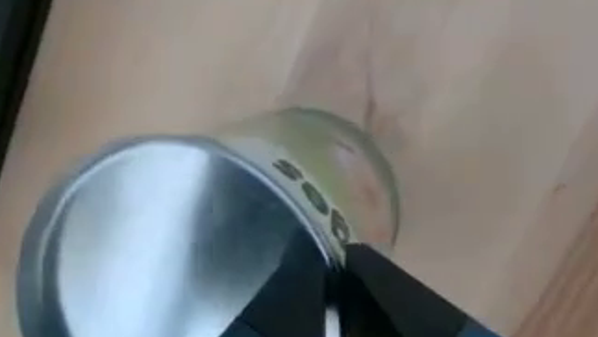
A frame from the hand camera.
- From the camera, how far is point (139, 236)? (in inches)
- About 4.4 inches from the camera.
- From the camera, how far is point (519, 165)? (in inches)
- About 7.1 inches from the camera.
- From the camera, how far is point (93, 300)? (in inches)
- About 4.5 inches from the camera.
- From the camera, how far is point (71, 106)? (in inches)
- About 8.4 inches from the camera.
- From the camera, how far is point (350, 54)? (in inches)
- About 7.3 inches from the camera.
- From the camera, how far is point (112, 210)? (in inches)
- About 4.4 inches from the camera.
